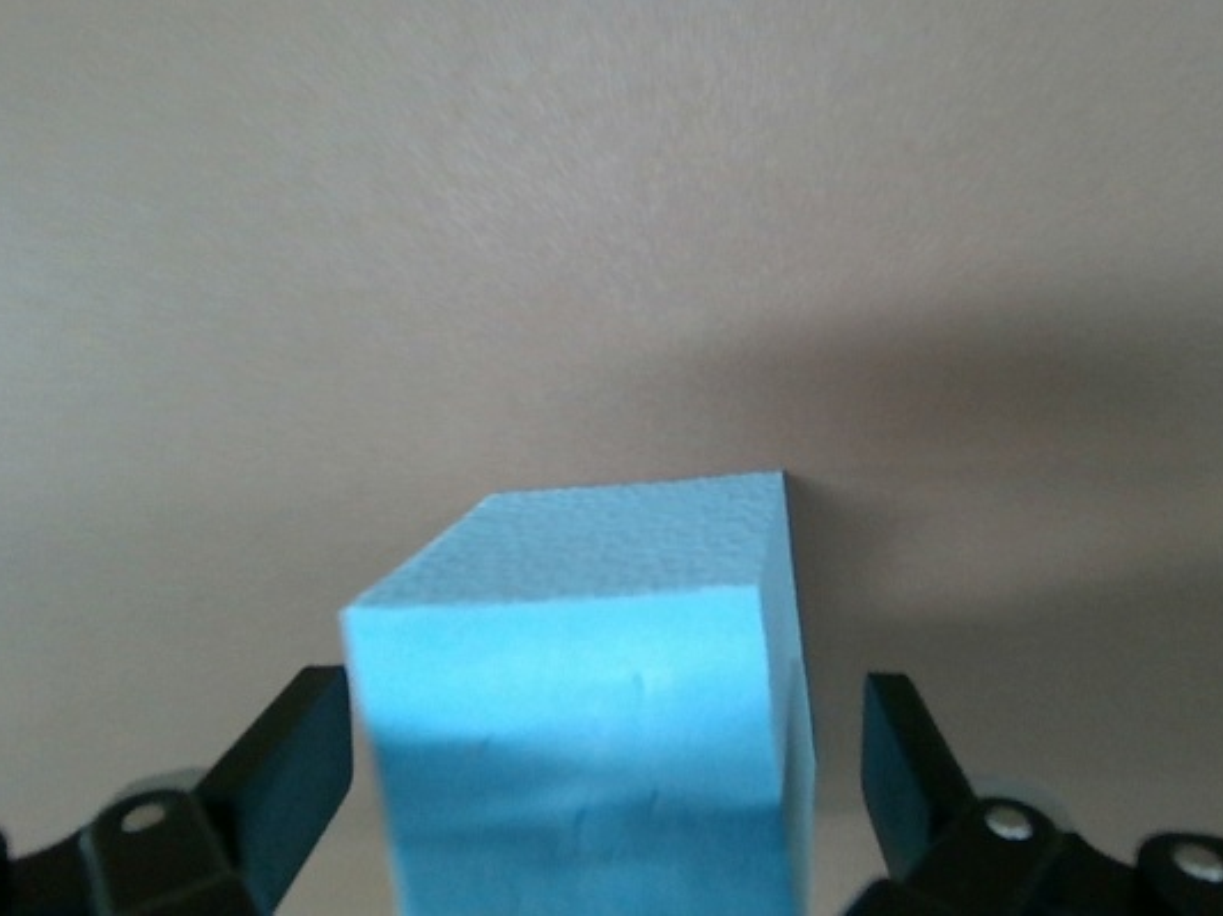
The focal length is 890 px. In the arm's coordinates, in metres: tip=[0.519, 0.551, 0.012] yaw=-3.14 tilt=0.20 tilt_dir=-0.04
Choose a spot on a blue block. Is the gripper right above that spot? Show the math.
Blue block: at (579, 673)
Going straight down, the gripper lands at: (615, 691)
Gap right in the image ~ 0.006 m (measured parallel to the ground, though from here the point appears left of the landing spot)
Gap up in the image ~ 0.024 m
Image right, in the arm's axes = (cos(yaw), sin(yaw)) = (cos(-3.14), sin(-3.14)) = (-1.000, -0.002)
Image up, in the arm's axes = (-sin(yaw), cos(yaw)) = (0.002, -1.000)
Move = gap right * image right + gap up * image up = 0.006 * (-1.000, -0.002) + 0.024 * (0.002, -1.000) = (-0.006, -0.024) m
Target = tip + move = (0.519, 0.551) + (-0.006, -0.024) = (0.513, 0.527) m
Distance to move = sqrt((-0.006)**2 + (-0.024)**2) = 0.025 m
Lined up (within 0.02 m)? 0.025 >= 0.02, so no
